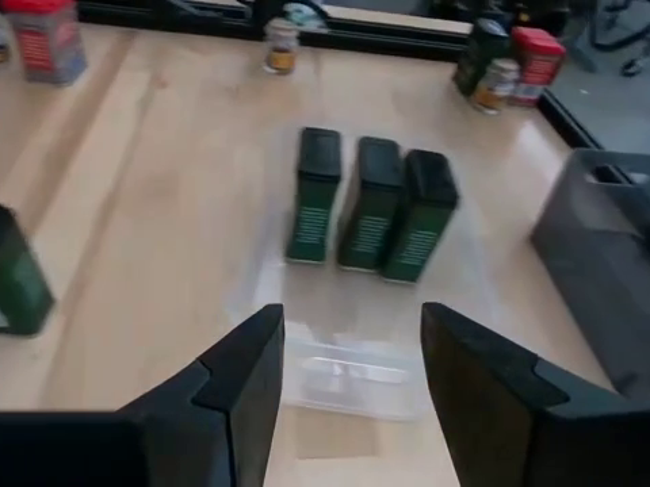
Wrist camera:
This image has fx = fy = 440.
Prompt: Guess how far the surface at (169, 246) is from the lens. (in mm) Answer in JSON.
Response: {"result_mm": 327}

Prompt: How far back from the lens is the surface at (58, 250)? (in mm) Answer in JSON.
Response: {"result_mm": 306}

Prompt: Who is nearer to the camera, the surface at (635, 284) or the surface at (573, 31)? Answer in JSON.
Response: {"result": "surface at (635, 284)"}

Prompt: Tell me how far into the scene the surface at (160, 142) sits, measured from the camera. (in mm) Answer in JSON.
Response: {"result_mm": 415}

